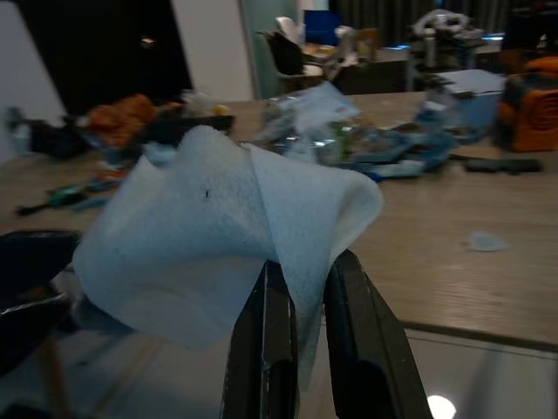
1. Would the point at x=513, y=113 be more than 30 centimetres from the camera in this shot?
Yes
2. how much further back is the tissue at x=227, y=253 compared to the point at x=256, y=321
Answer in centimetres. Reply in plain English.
The difference in camera distance, the tissue at x=227, y=253 minus the point at x=256, y=321, is 2.5 centimetres.
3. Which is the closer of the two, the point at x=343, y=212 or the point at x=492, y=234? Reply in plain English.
Measured from the camera, the closer of the point at x=343, y=212 and the point at x=492, y=234 is the point at x=343, y=212.
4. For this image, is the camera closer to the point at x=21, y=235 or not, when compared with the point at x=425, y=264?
Yes
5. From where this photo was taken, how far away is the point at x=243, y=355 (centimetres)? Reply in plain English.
The distance from the camera to the point at x=243, y=355 is 6.8 centimetres.
